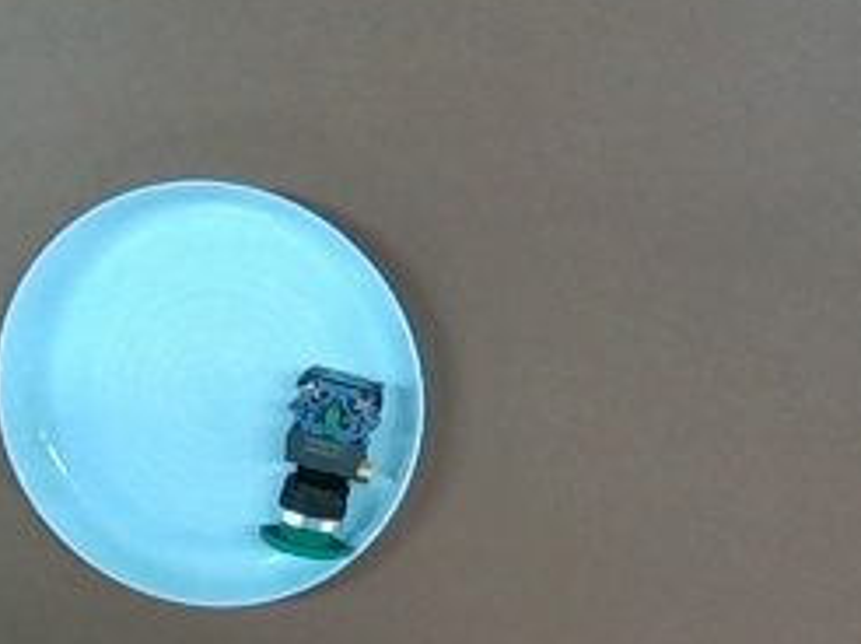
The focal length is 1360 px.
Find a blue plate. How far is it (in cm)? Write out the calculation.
Location: (159, 334)
Endpoints: (211, 183), (211, 603)
Span in the image = 603 - 183 = 420 px
Physical span ≈ 18.2 cm
Distance from the camera = focal length × physical span / span in the image = 1360 × 18.2 / 420 = 58.9 cm
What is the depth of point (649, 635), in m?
0.613
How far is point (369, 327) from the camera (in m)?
0.583
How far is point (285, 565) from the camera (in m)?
0.601
